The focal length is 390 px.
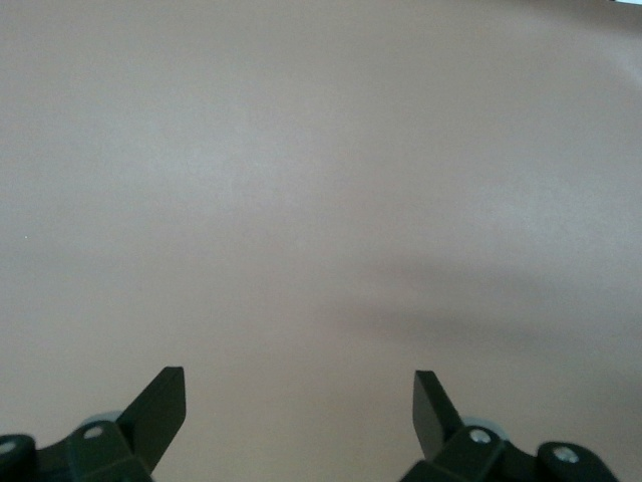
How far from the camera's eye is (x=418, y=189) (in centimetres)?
59.2

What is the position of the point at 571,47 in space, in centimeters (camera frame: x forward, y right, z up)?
(57.1, 36.6, 29.3)

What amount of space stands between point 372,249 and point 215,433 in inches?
15.49

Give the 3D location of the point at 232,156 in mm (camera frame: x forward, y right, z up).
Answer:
(593, -140, 136)

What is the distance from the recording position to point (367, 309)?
0.609m

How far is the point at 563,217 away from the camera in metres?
0.592

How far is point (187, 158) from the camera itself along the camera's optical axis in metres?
0.594

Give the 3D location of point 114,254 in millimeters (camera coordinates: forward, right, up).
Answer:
(609, -329, -14)

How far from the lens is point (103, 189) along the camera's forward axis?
60.0 cm

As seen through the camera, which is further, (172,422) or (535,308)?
(535,308)

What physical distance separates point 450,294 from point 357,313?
0.487 feet

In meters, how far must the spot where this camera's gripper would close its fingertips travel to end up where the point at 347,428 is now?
0.520

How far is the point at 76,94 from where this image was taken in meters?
0.589

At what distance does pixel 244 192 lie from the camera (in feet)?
1.959

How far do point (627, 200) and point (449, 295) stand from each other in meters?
0.306

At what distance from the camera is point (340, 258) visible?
60.3 cm

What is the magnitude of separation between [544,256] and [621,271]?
12.3 centimetres

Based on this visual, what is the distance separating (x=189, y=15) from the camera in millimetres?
576

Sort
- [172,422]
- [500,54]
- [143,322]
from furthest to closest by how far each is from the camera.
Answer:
[143,322], [500,54], [172,422]

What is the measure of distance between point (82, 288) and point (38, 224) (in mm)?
121

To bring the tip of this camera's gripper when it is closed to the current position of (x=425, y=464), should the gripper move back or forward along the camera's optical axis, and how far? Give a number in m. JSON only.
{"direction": "back", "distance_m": 0.078}

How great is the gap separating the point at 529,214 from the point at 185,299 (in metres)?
0.551

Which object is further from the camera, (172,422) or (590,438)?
(590,438)

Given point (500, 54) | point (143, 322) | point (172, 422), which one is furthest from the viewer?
point (143, 322)

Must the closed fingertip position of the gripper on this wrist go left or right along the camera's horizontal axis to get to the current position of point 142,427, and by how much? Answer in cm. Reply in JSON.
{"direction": "left", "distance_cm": 4.5}

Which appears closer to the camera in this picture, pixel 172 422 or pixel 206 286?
pixel 172 422

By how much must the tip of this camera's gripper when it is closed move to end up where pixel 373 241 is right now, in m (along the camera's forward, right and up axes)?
(0.436, 0.087, 0.068)
